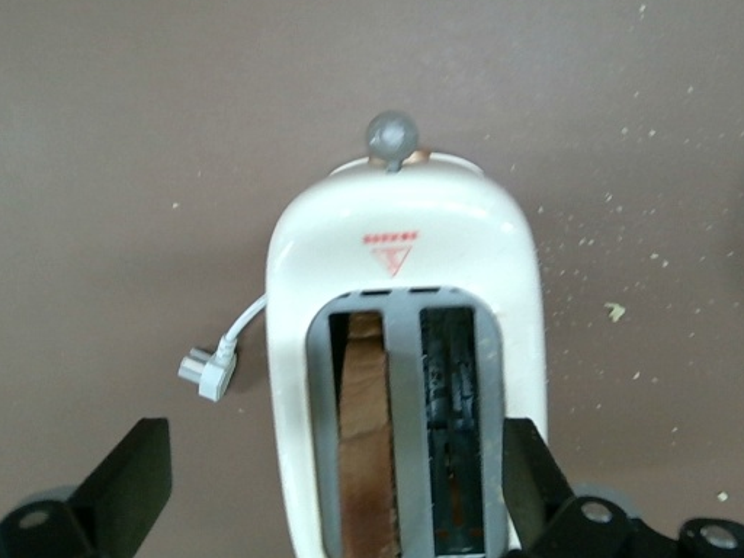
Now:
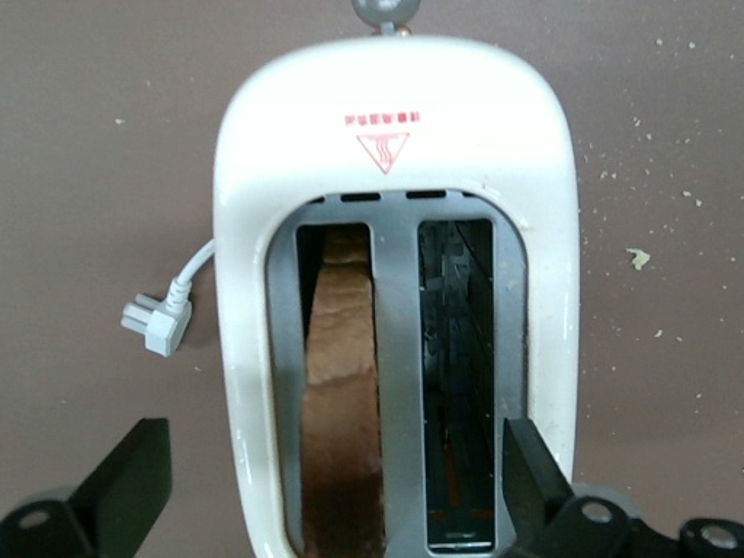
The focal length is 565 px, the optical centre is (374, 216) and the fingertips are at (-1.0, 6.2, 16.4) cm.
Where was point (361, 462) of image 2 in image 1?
[380, 493]
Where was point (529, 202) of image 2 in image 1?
[501, 295]
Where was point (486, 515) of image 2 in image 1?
[480, 533]
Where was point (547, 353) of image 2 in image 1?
[519, 407]
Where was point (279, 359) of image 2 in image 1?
[318, 415]
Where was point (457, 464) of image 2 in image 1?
[460, 490]
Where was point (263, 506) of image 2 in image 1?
[306, 528]
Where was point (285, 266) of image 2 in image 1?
[321, 343]
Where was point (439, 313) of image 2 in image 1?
[439, 370]
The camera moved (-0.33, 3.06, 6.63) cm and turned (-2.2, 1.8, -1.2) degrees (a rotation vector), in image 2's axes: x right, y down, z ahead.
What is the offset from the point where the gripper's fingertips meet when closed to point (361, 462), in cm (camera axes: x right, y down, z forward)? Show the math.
Same point in image 1: (380, 493)
Lens distortion: small
Without the rotation = (380, 493) rotated by (2.2, -1.8, 1.2) degrees = (357, 467)
Disparity in y = 467 - 462 = 5 px, too small to triangulate
Estimated depth ≈ 13.0 cm
Right of the camera = (x - centre x) × depth / focal length = (361 - 374) × 13.0 / 565 = -0.3 cm
Down from the camera = (y - centre y) × depth / focal length = (462 - 216) × 13.0 / 565 = 5.7 cm
Offset = (right, down, depth) - fingertips = (-0.3, 5.7, 13.0) - (-1.0, 6.2, 16.4) = (0.7, -0.5, -3.4) cm
Would the fingertips close on that exact spot? maybe
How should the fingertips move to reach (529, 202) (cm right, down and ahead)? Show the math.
Same point in image 1: (501, 295)
Lens distortion: small
Without the rotation = (501, 295) rotated by (2.2, -1.8, 1.2) degrees = (480, 275)
Disparity in y = 275 - 202 = 73 px
Pixels from centre = 275 - 216 = 59 px
Depth = (focal length × move down - pixels from centre × move ahead) / disparity = (565 × 3.06 - 59 × 6.63) / 73 = (1728.9 - 391.17) / 73 = 1337.73 / 73 = 18.3 cm
Right of the camera = (x - centre x) × depth / focal length = (529 - 374) × 18.3 / 565 = 5.0 cm
Down from the camera = (y - centre y) × depth / focal length = (202 - 216) × 18.3 / 565 = -0.5 cm
Offset = (right, down, depth) - fingertips = (5.0, -0.5, 18.3) - (-1.0, 6.2, 16.4) = (6.0, -6.7, 1.9) cm
Would the fingertips close on that exact spot? no
